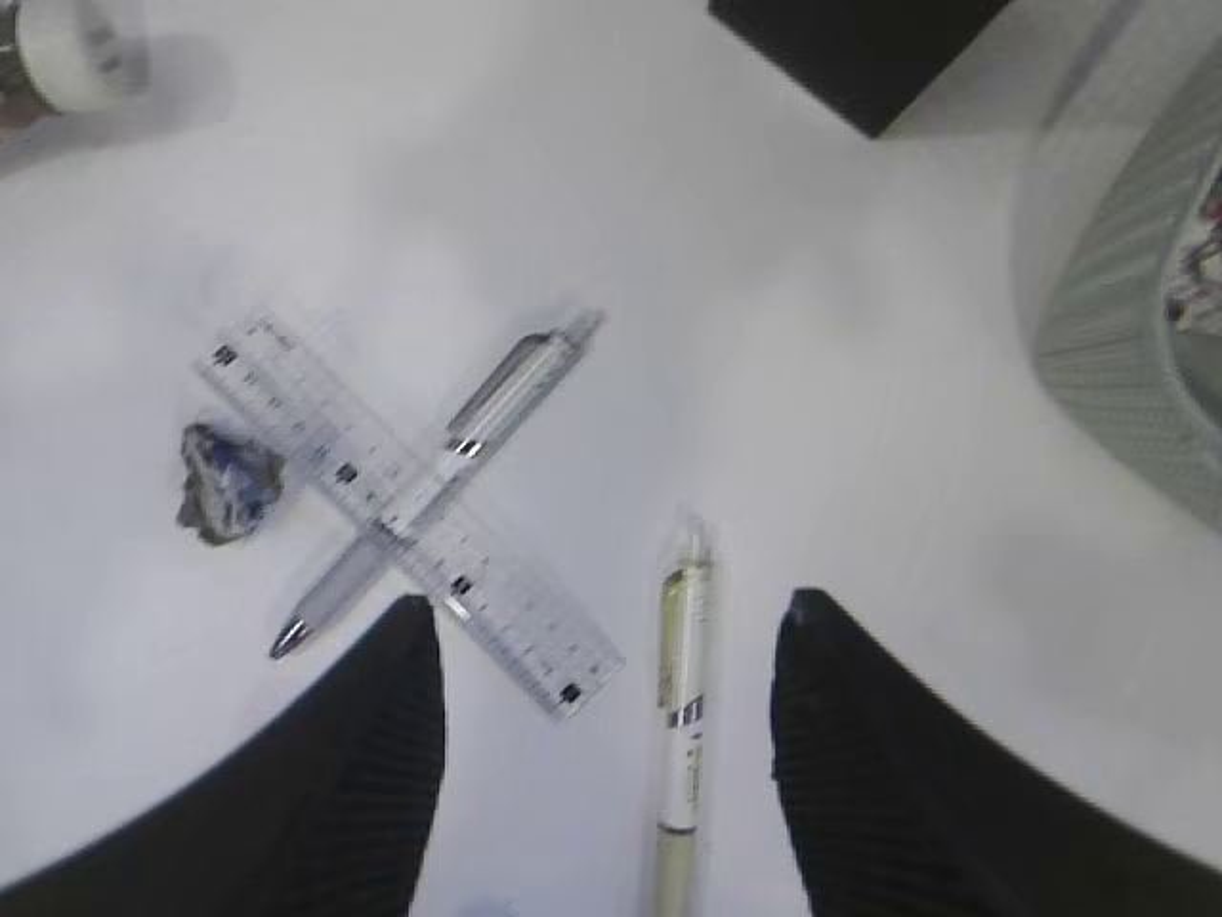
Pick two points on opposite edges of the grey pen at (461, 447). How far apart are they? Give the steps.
Physical size ≈ 14.6 cm
Edge pixels: (273, 657), (582, 313)
Apparent size = √((582 - 273)² + (657 - 313)²) = 462 px
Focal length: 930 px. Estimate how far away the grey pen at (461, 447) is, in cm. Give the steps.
Distance = focal length × physical size / apparent size = 930 × 14.6 / 462 = 29.4 cm
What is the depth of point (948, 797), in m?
0.07
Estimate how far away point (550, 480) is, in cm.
30.7
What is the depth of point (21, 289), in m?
0.30
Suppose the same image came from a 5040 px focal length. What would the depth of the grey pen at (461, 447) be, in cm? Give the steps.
Distance = focal length × physical size / apparent size = 5040 × 14.6 / 462 = 159.3 cm
